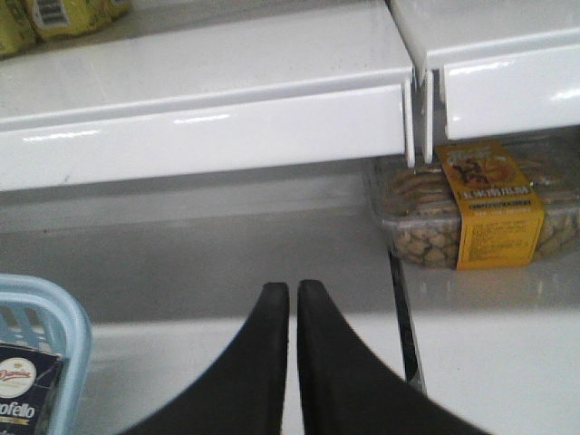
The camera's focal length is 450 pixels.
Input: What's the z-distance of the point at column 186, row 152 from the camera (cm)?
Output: 20.1
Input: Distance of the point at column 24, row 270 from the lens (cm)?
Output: 63.8
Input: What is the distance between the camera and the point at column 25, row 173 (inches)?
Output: 8.5
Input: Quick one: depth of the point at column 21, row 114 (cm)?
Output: 21.6
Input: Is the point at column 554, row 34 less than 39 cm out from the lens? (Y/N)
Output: Y
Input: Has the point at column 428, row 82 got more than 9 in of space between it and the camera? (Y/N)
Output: N
